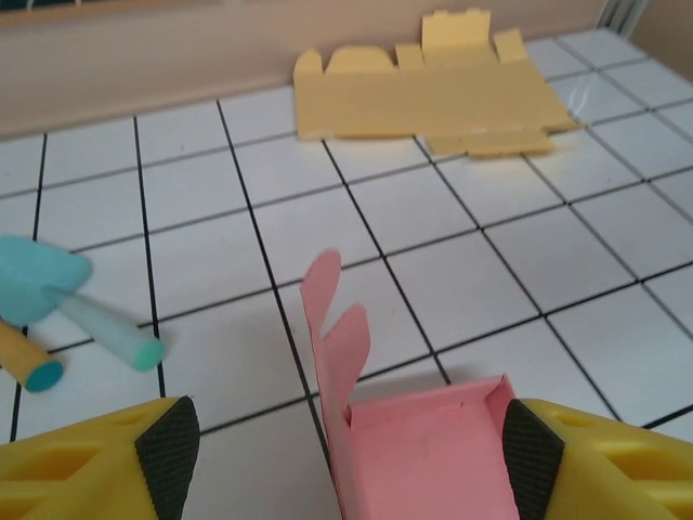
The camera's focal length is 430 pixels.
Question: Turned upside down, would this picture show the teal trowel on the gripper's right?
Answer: Yes.

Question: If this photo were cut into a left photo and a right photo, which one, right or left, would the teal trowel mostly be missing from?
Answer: Right.

